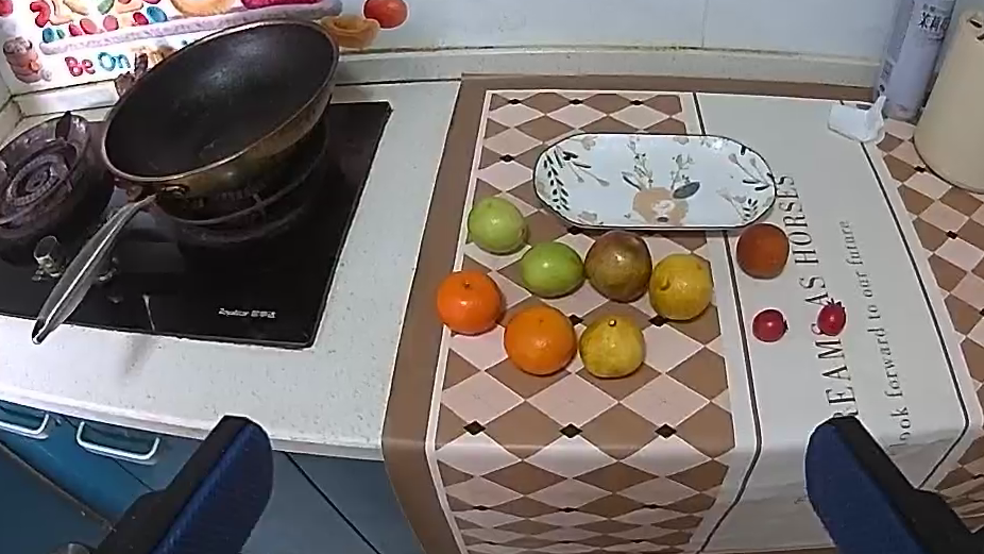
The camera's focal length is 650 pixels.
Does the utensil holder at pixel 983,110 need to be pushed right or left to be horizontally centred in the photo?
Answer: left
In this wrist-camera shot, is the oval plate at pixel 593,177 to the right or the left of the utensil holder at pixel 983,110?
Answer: left
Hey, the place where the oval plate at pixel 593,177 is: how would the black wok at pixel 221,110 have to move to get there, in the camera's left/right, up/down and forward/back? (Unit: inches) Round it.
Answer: 19 to the right; 4 down; 1 back
